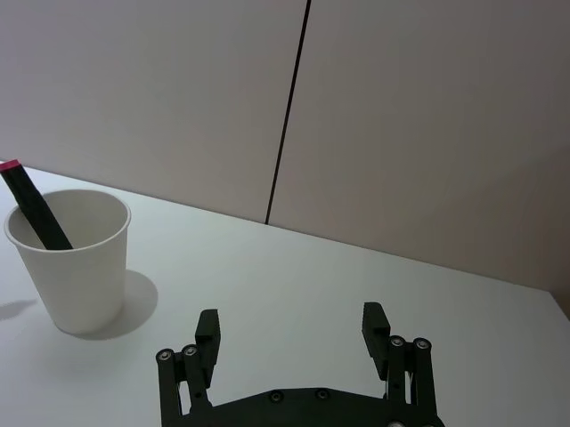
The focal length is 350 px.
> How far from the camera would you say point <421, 292> is?
464 millimetres
> At what distance from the camera does point <332, 340> appear?
378 millimetres
> Tell me how far into the scene point <444, 221> sits, measured from the camera.
475 millimetres
> Find the distance between point <479, 238> and the camera.
481 millimetres
> Is point <262, 45> nearer than 600 millimetres to the camera or not?
yes
> what is distance of point <362, 111> to the camera
413 millimetres
> Determine the distance from point <421, 292> to point <479, 238>.
113 millimetres
> In three-dimensional space, how far apart are point <317, 174> and point <262, 45>?
171 millimetres
